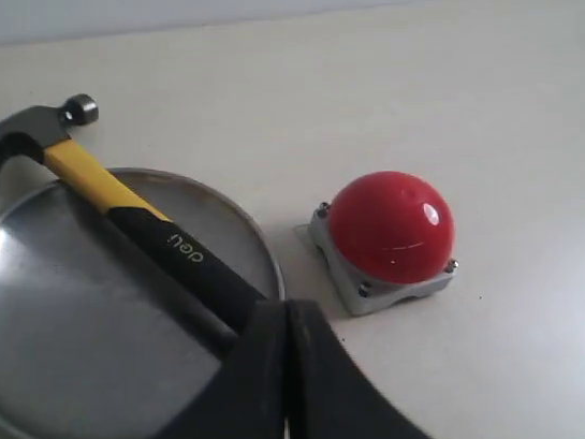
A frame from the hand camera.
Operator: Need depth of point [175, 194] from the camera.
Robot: I'd say 15.2 in.
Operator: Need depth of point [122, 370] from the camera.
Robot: I'd say 12.5 in.
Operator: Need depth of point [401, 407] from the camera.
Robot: I'd say 13.7 in.
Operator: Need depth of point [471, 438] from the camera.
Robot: I'd say 13.7 in.
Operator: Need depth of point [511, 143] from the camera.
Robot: I'd say 21.2 in.
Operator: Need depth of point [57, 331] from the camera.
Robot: I'd say 12.7 in.
